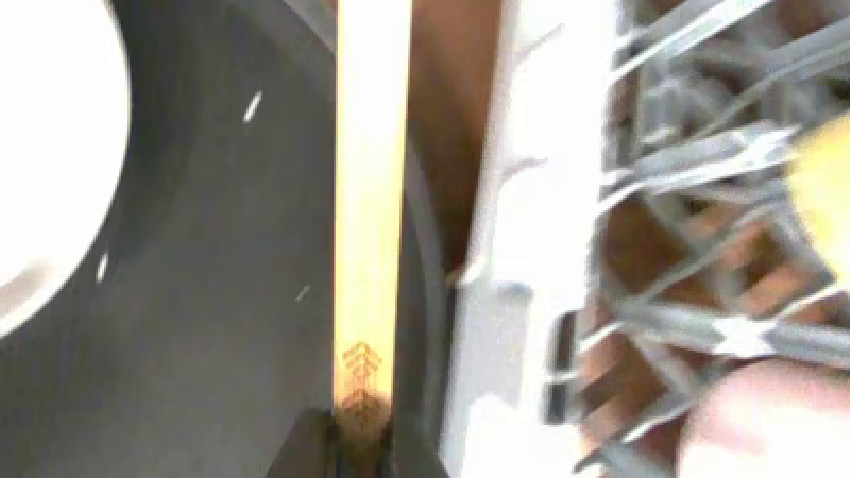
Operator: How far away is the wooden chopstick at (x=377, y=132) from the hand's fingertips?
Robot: 45 millimetres
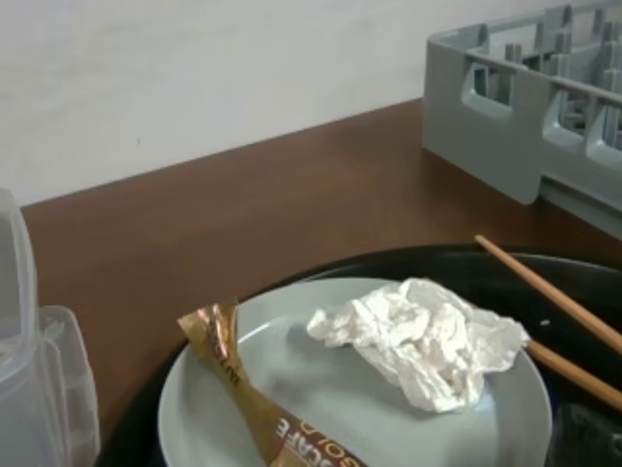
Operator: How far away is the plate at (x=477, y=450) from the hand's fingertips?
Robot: 240 millimetres
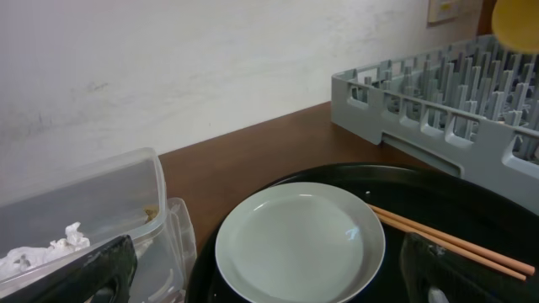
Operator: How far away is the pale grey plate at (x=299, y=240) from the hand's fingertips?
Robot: 244 millimetres
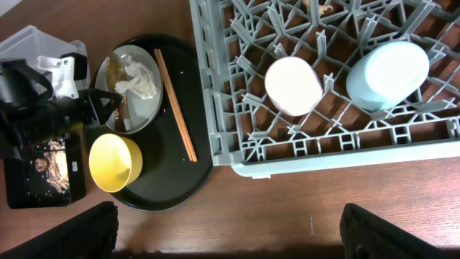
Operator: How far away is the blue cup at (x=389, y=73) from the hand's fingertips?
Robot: 239 millimetres
